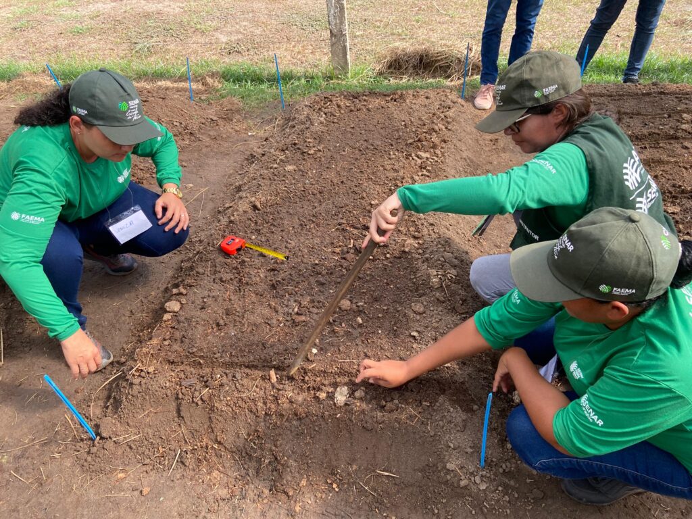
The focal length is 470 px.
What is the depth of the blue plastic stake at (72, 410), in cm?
209.6
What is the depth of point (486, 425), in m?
1.803
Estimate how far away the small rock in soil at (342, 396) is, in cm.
210.7
